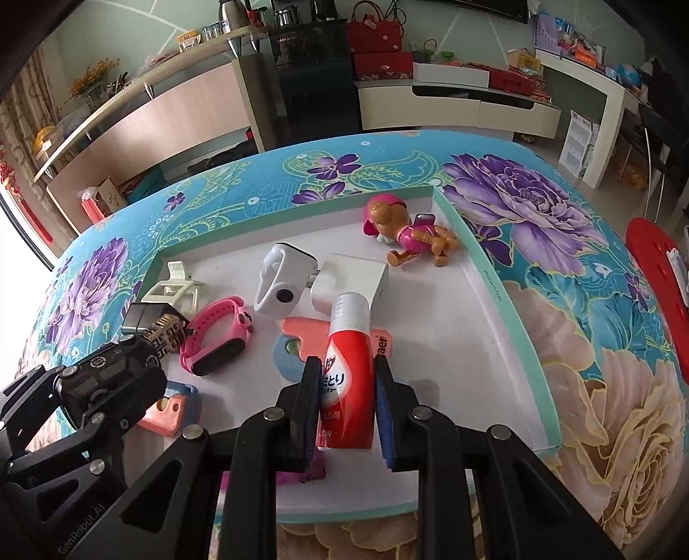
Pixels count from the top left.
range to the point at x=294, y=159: 0.328 metres.
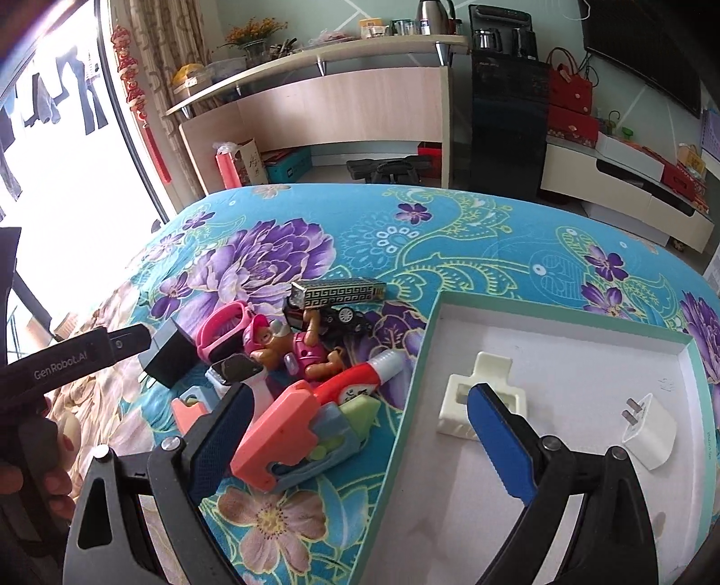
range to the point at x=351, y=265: 0.271 metres.
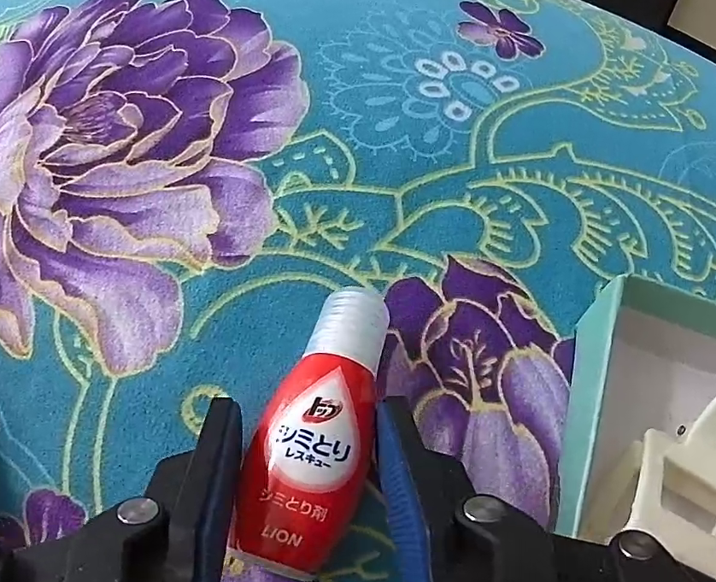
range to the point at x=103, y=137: 0.175 metres.
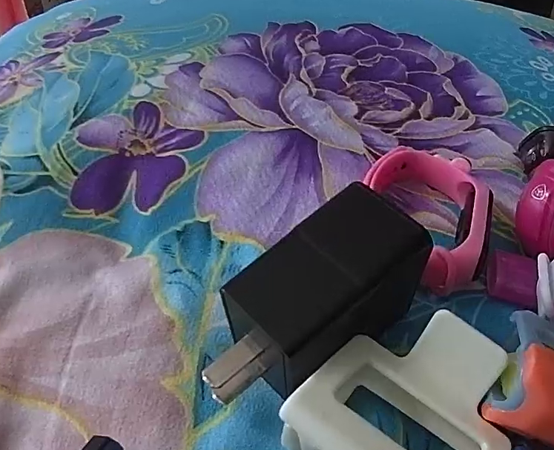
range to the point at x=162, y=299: 0.147 metres.
